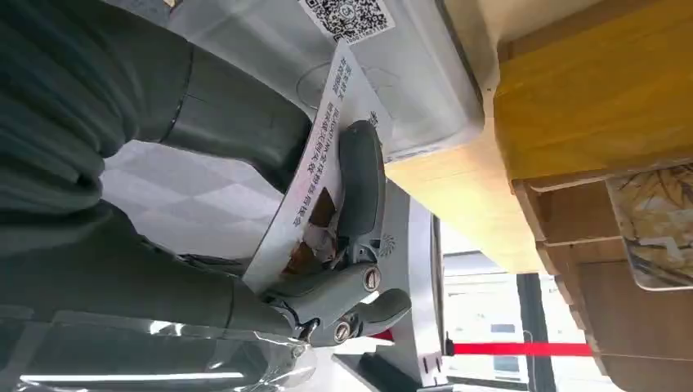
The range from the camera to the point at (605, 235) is 12.9 cm.
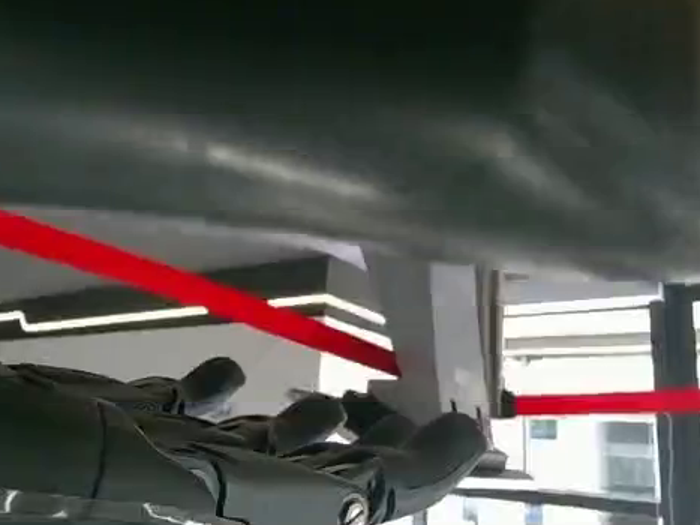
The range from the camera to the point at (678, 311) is 314.1 cm.
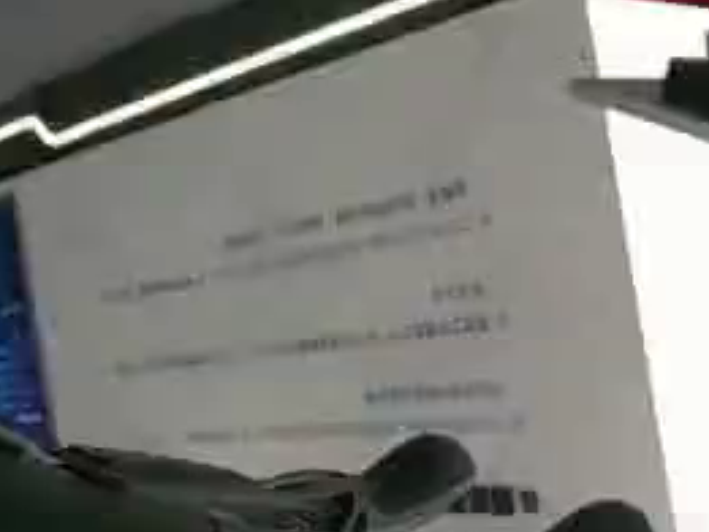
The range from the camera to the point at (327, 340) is 375.1 cm.
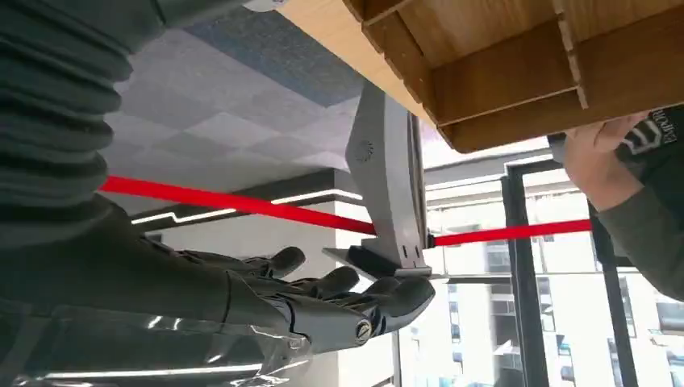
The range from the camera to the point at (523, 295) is 295.1 cm.
